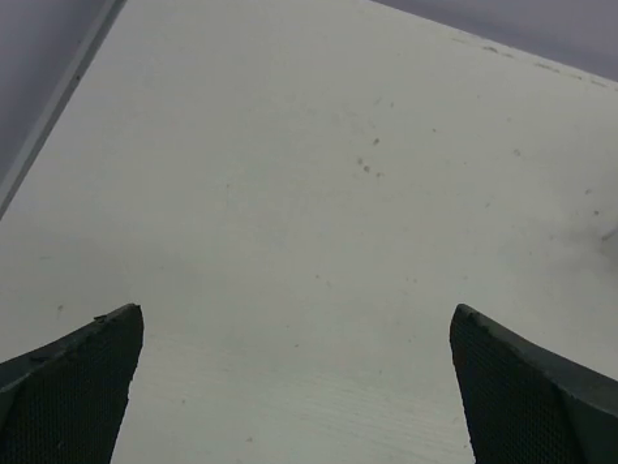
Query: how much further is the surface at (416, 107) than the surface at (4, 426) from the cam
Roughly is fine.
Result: 493 millimetres.
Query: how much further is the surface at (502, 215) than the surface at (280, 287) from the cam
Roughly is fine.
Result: 70 millimetres.
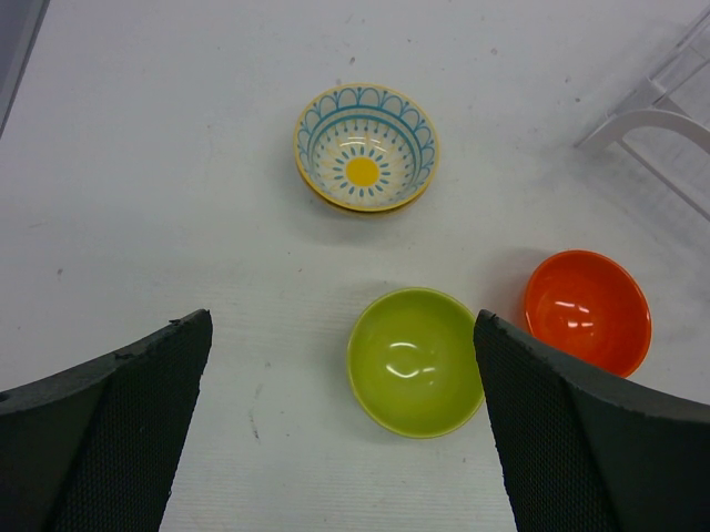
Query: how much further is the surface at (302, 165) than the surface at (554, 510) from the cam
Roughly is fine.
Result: 255 millimetres.
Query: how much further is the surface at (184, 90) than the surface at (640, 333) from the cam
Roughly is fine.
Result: 63 millimetres.
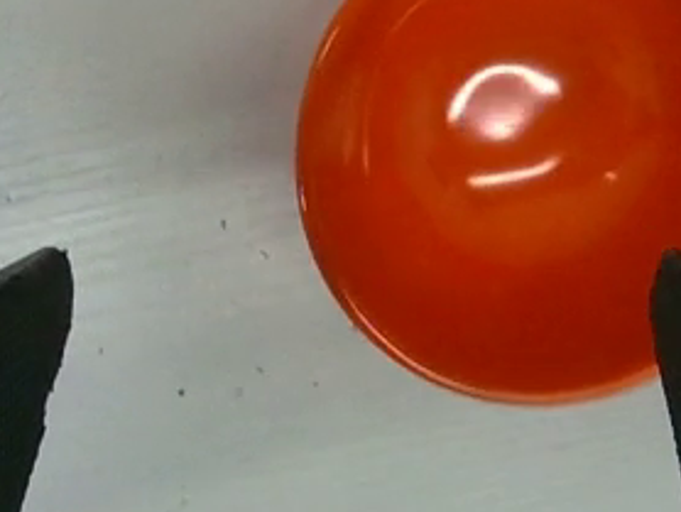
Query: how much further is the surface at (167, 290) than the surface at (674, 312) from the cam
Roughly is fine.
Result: 117 millimetres.
